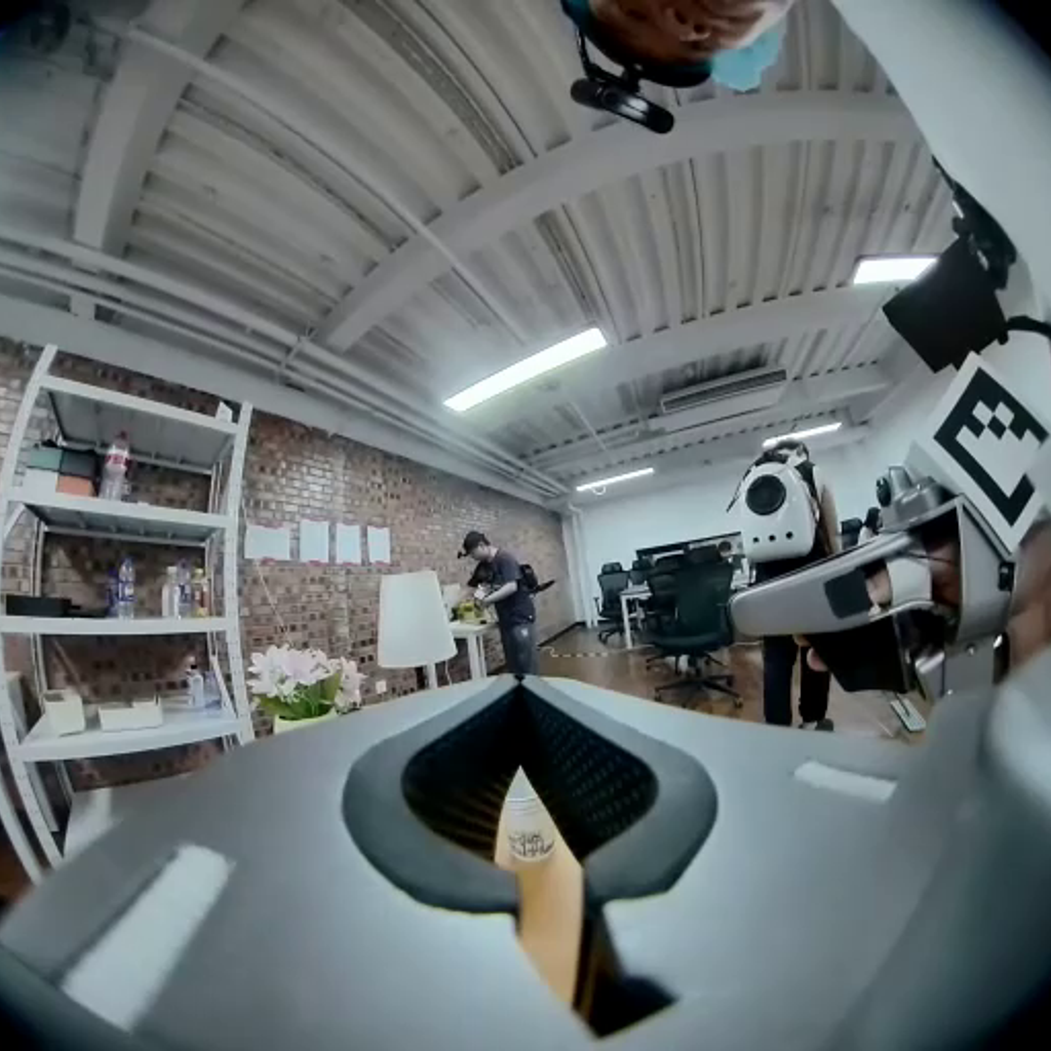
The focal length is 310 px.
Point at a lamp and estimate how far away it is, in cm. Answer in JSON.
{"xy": [413, 625], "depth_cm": 53.0}
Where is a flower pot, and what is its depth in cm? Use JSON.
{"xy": [280, 723], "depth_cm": 38.7}
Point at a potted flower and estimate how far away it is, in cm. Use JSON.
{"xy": [302, 688], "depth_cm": 42.3}
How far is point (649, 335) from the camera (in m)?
2.253
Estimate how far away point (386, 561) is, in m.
2.432
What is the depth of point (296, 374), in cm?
169.0
